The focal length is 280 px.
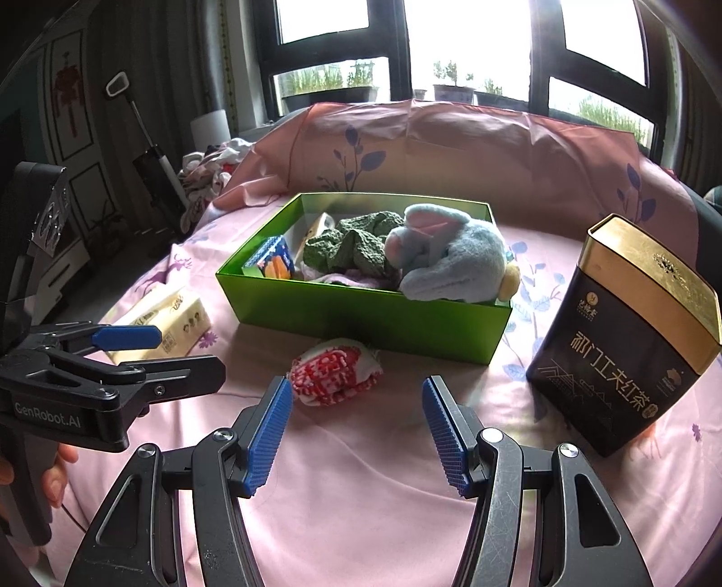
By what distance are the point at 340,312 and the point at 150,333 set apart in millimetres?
159

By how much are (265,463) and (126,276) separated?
1822 mm

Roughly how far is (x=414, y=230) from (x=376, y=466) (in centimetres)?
17.9

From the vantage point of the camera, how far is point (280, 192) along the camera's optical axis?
0.58 m

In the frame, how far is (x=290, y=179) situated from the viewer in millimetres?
595

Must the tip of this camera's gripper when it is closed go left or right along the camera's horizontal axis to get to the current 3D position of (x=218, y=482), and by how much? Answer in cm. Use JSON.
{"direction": "left", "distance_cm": 3.7}

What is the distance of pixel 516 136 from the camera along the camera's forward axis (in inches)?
15.17

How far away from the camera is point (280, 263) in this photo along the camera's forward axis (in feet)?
1.00

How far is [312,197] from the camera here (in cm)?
37.9

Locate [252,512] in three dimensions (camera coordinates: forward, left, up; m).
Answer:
(0.147, 0.074, -0.142)

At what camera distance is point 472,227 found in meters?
0.17

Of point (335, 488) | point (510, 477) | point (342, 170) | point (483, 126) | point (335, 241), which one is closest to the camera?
point (510, 477)

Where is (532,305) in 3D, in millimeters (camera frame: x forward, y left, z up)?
(275, -200, 5)

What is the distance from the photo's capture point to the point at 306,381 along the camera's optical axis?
200mm

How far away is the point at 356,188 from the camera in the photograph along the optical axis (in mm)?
561

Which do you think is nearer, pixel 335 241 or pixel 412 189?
pixel 335 241

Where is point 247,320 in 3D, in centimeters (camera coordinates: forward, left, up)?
(28.9, 12.2, -1.2)

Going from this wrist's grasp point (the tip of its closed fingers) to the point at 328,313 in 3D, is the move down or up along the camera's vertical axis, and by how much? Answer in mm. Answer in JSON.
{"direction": "up", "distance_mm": 33}

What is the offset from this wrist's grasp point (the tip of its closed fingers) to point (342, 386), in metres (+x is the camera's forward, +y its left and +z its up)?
(0.077, 0.013, -0.022)

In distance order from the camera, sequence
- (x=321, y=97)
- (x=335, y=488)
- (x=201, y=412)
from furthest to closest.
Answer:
1. (x=321, y=97)
2. (x=201, y=412)
3. (x=335, y=488)

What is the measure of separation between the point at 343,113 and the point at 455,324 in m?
0.55

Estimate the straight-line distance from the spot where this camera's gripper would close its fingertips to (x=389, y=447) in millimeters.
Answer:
87

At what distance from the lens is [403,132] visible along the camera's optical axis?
45.5cm

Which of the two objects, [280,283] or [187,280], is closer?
[280,283]

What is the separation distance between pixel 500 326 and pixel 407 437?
11.0cm

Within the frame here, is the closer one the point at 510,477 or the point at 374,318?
the point at 510,477

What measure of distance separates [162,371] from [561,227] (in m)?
0.58
